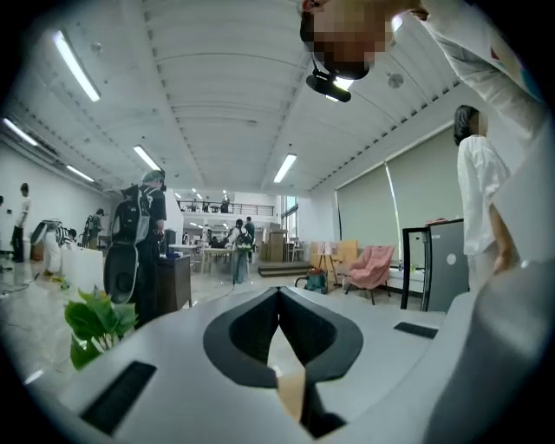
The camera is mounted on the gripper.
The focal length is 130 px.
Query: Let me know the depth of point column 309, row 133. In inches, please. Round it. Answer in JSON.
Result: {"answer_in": 83}
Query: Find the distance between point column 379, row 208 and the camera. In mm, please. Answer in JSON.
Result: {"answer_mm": 2485}
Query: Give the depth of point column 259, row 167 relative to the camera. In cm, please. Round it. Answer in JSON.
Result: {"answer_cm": 331}
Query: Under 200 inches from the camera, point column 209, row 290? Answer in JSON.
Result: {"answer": true}
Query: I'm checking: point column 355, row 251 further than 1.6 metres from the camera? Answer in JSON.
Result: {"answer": true}
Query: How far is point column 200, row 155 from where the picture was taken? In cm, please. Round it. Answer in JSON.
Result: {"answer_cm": 261}
